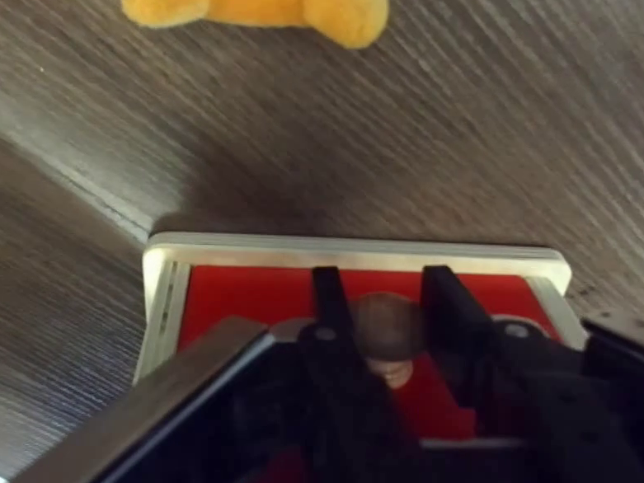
[INFO] d(the spot at (400, 321), the knob seen at (388, 325)): 0.02 m
[INFO] distance camera to the spot at (72, 128): 0.19 m
[INFO] sensor-to-knob seen at (388, 325) distance: 0.14 m
